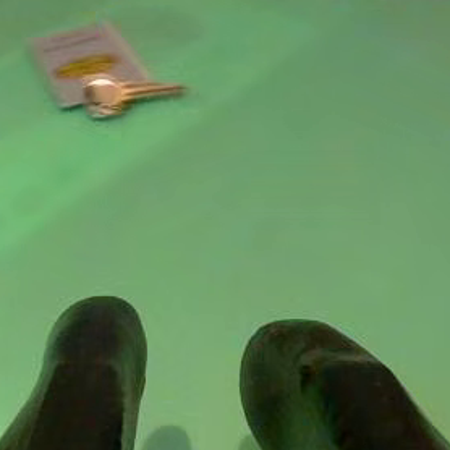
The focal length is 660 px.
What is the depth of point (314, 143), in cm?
31.3
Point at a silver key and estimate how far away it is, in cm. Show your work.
Location: (109, 96)
Opposite edges: (84, 96), (170, 96)
Span in the image = 170 - 84 = 86 px
Actual span ~ 4.5 cm
Depth = focal length * actual span / span in the image = 660 * 4.5 / 86 = 34.5 cm
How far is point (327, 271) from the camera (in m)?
0.26
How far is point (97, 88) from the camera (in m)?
0.34
